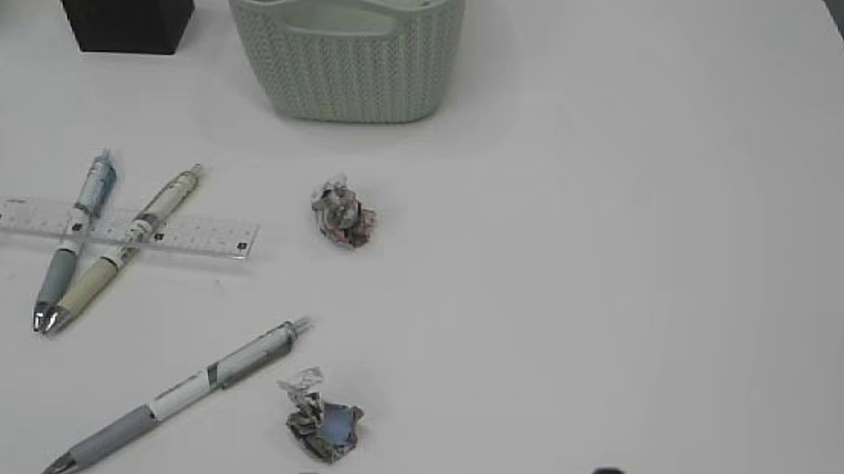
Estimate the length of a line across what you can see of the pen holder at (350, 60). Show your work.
True size ~ 13.2 cm
Edge pixels: (249, 60), (453, 60)
Size in pixels = 453 - 249 = 204 px
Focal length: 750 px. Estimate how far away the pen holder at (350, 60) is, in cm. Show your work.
Distance = focal length * true size / size in pixels = 750 * 13.2 / 204 = 48.5 cm
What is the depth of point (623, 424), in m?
0.391
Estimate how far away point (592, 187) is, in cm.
50.1
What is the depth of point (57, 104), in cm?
53.3
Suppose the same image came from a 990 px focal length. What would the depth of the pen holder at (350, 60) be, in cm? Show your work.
Distance = focal length * true size / size in pixels = 990 * 13.2 / 204 = 64.1 cm
